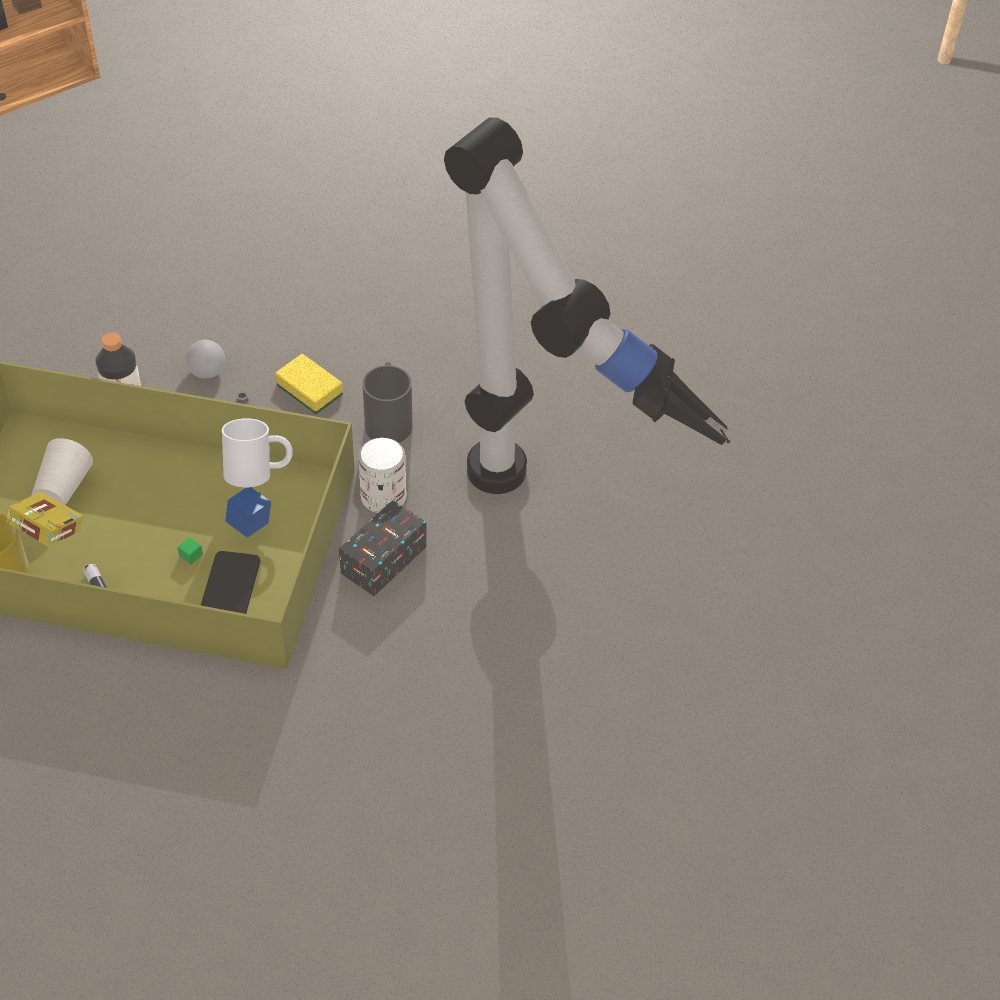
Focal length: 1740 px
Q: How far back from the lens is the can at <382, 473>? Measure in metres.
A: 2.73
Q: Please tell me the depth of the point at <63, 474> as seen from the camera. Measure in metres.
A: 2.76
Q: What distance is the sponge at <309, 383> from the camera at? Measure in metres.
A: 2.95
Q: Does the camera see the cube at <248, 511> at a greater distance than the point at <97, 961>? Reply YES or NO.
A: YES
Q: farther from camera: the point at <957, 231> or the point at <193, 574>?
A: point at <957, 231>
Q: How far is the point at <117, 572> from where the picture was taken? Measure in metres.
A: 2.73
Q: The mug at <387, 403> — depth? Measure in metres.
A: 2.83
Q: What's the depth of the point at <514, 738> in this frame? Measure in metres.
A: 2.56
